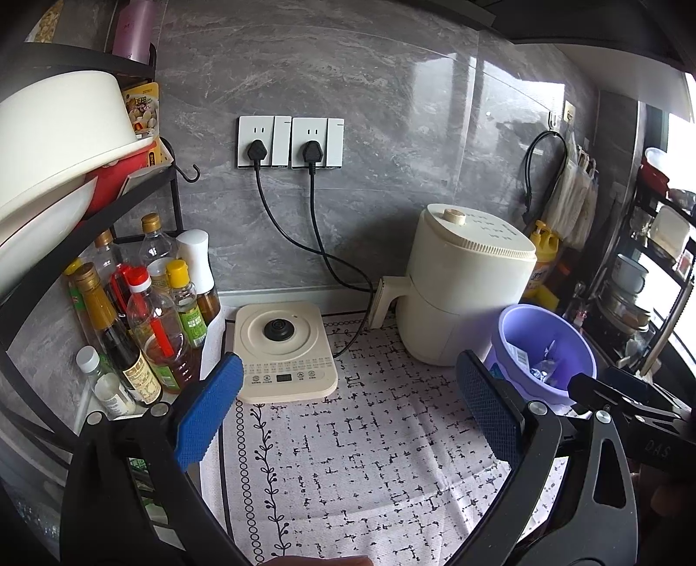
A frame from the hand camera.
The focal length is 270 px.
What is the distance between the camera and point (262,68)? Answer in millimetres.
about 310 millimetres
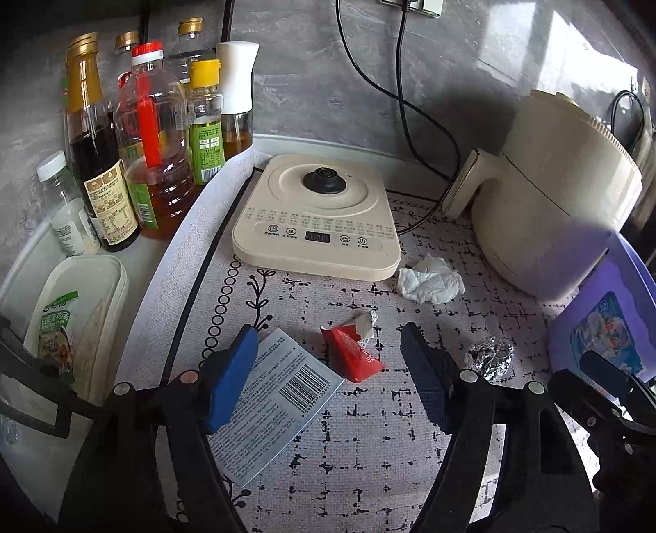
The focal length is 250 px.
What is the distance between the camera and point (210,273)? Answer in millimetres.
about 229 millimetres
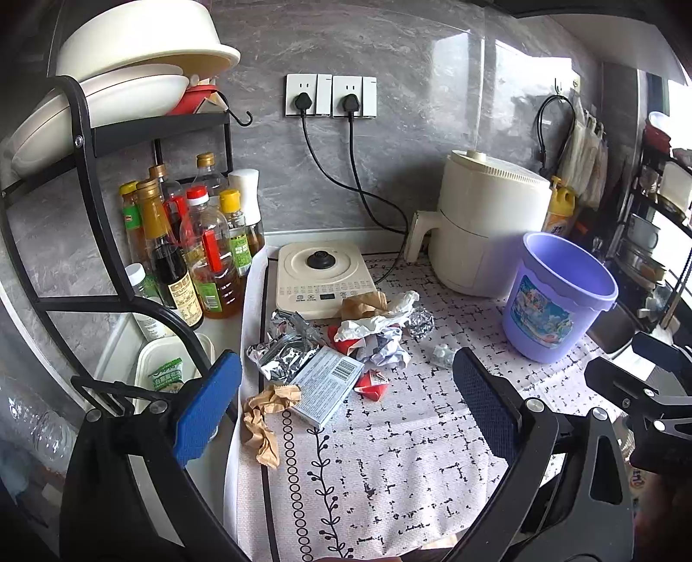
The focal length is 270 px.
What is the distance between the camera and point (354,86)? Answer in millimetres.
about 415 millimetres
